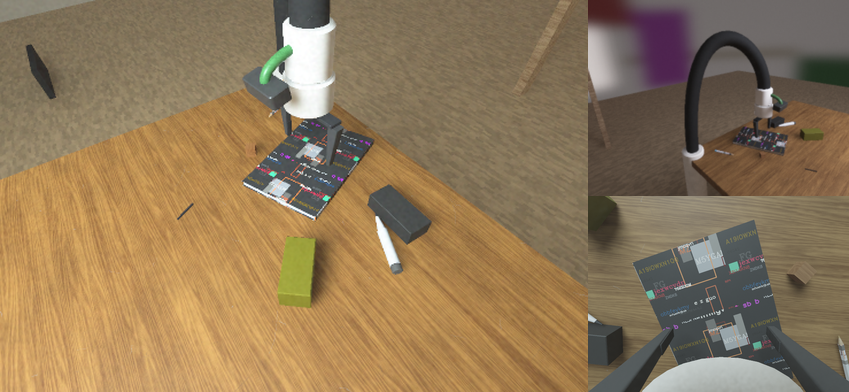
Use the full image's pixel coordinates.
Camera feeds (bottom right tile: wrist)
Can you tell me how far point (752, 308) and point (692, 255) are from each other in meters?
0.10

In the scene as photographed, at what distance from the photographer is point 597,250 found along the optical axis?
167mm

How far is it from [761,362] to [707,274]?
14.1 cm

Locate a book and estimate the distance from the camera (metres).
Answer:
[715, 297], 0.168 metres

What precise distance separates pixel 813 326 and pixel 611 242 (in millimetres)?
285

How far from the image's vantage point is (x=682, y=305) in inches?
6.70

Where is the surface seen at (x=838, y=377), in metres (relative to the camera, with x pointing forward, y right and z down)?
(0.074, 0.066, 0.046)

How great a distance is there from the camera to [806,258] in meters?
0.17

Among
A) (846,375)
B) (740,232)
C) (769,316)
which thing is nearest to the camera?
(740,232)

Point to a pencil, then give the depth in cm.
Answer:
[844, 360], 19.2 cm

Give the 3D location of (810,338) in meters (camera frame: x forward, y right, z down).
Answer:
(0.192, 0.132, 0.064)

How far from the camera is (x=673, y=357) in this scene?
0.20m

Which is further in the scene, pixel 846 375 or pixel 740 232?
pixel 846 375

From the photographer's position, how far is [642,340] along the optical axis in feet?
0.63

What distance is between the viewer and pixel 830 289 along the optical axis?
179 mm

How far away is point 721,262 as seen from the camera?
16.0 centimetres

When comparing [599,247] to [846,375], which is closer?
[599,247]

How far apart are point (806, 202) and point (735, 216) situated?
0.08 metres

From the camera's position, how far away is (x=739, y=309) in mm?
172
